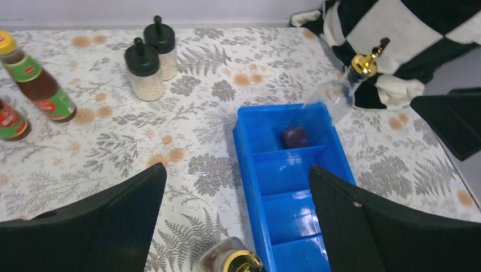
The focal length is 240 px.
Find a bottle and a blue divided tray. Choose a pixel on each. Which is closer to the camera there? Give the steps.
Bottle: pixel (37, 84), depth ~ 38.1 cm
Blue divided tray: pixel (274, 166), depth ~ 52.3 cm
Compare the depths: 38.1 < 52.3
Closer to the camera: bottle
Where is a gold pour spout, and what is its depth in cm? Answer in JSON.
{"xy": [365, 65], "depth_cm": 32.0}
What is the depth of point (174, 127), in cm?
52.2
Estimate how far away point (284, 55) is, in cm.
67.6
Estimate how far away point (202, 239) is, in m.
0.441
